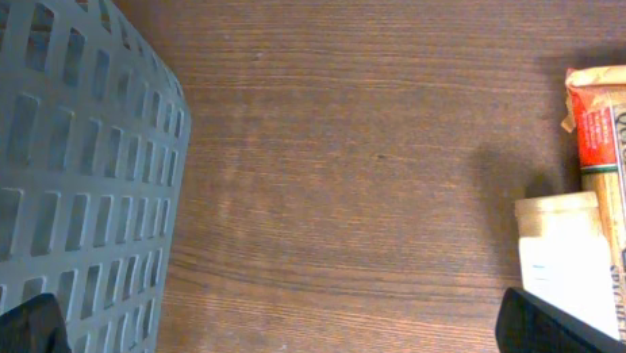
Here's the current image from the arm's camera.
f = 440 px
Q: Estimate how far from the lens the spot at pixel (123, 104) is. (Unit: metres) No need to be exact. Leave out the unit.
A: 0.24
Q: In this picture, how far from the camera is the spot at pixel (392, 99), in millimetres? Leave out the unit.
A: 358
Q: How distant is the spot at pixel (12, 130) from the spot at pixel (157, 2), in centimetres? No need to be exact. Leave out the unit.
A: 28
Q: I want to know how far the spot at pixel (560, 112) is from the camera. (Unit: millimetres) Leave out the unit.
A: 340
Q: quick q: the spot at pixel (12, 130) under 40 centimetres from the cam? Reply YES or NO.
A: YES
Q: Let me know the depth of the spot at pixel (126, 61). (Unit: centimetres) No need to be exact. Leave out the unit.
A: 24
